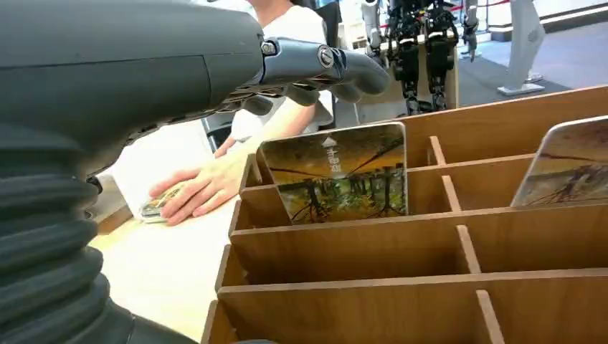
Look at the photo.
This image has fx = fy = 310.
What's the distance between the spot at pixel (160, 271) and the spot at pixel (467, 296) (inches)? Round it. 12 in
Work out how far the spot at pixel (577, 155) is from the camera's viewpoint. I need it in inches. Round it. 4 in
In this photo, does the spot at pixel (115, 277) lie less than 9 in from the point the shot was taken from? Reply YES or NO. NO
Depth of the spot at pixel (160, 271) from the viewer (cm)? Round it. 32 cm
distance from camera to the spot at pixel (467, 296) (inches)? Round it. 4 in
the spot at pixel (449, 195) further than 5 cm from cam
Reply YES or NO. YES
